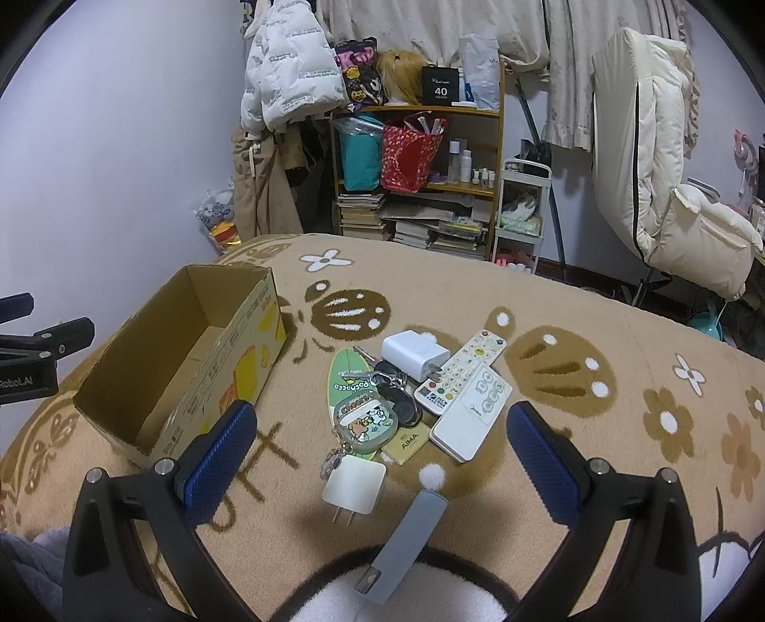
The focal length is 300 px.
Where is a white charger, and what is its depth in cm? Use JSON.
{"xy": [415, 355], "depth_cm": 31.3}
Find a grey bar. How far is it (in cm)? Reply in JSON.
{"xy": [407, 543], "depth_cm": 18.0}
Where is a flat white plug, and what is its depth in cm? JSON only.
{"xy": [354, 488], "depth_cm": 21.8}
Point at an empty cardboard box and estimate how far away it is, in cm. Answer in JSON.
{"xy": [144, 354], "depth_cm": 26.5}
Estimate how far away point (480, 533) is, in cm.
19.1
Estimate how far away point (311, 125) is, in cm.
110.9
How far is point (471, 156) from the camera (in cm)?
105.0
